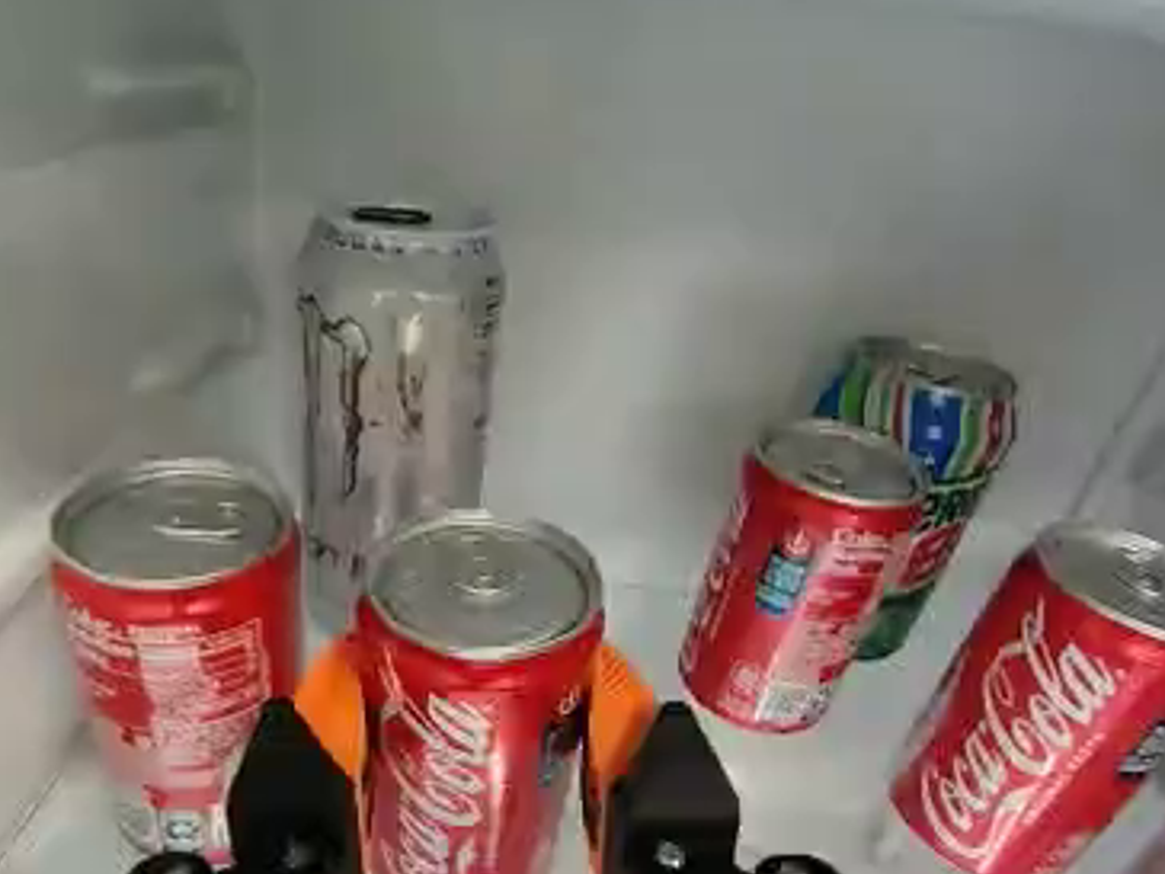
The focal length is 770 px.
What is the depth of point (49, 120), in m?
0.186
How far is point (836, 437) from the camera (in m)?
0.255
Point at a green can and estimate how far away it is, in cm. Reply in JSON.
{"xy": [936, 398], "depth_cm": 25.7}
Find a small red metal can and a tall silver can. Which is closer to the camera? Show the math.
Small red metal can: at (481, 616), depth ≈ 12.8 cm
Tall silver can: at (401, 280), depth ≈ 21.6 cm
Depths: 12.8 < 21.6
Closer to the camera: small red metal can
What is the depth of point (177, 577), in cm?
16.6
